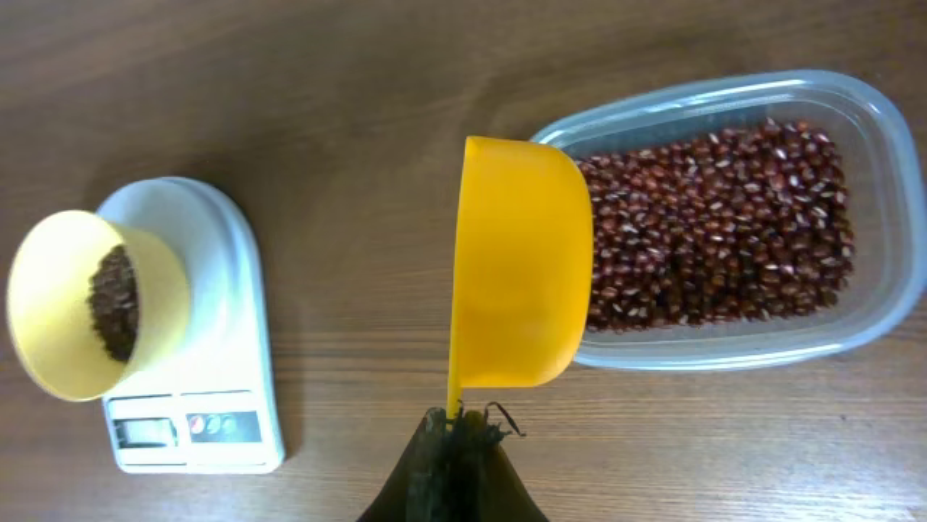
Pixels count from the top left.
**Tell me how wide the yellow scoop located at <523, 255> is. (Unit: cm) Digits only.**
2.9

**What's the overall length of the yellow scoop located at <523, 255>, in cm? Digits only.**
5.5

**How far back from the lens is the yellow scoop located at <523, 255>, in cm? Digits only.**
9.5

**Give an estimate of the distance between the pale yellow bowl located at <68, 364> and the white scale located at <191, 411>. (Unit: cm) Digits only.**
8.4

